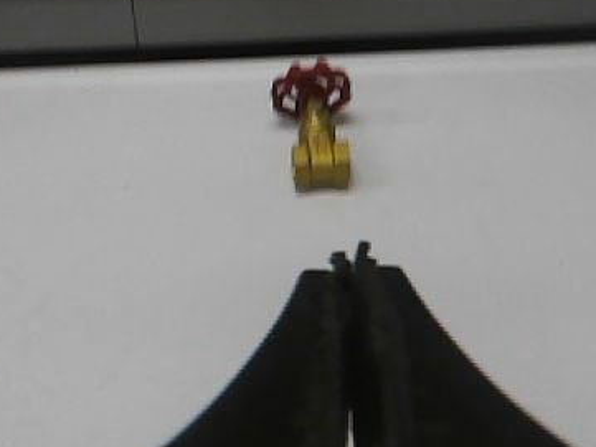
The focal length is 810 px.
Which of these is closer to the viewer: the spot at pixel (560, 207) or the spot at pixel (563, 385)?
The spot at pixel (563, 385)
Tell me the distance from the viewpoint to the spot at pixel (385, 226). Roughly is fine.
464 millimetres
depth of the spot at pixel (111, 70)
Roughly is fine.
562 millimetres
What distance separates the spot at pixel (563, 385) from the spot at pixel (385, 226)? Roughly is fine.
129 millimetres
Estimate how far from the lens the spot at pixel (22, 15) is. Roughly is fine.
536 millimetres
